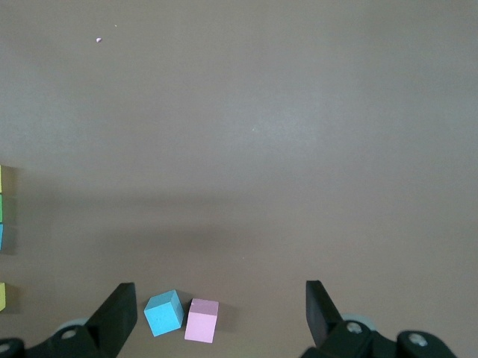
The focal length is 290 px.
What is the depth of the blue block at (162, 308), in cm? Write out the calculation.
Real size ≈ 7.6 cm
Edge pixels: (158, 295), (170, 331)
Size in the image = √((170 - 158)² + (331 - 295)²) = 38 px
Distance from the camera = focal length × real size / size in the image = 290 × 7.6 / 38 = 58.0 cm
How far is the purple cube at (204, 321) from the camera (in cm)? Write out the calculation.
Real size ≈ 5.6 cm
Edge pixels: (188, 318), (215, 323)
Size in the image = √((215 - 188)² + (323 - 318)²) = 27 px
Distance from the camera = focal length × real size / size in the image = 290 × 5.6 / 27 = 60.1 cm
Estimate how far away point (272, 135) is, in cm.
61.8
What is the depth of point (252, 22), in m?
0.595
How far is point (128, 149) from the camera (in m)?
0.615
